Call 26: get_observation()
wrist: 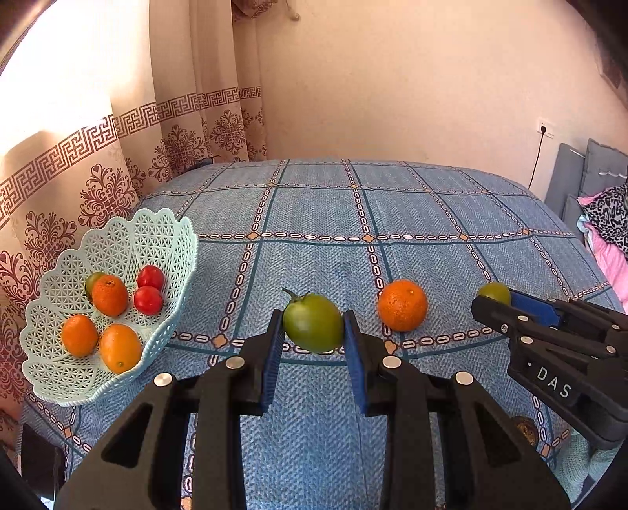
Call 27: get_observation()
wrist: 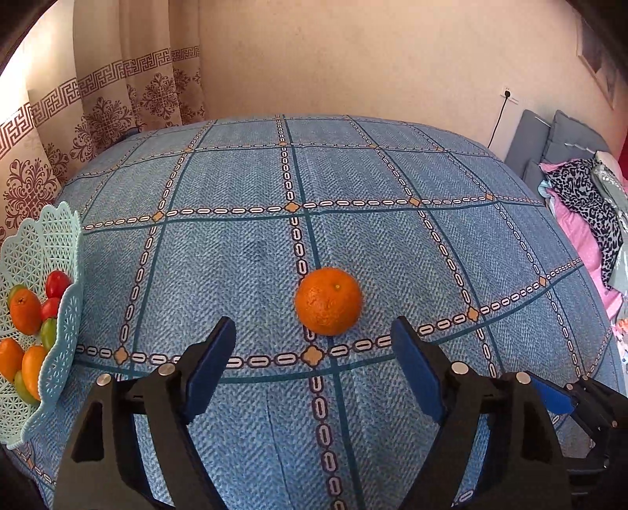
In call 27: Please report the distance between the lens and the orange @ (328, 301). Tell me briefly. About 125mm from the camera.
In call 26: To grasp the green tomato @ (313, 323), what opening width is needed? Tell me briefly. Close to 29mm.
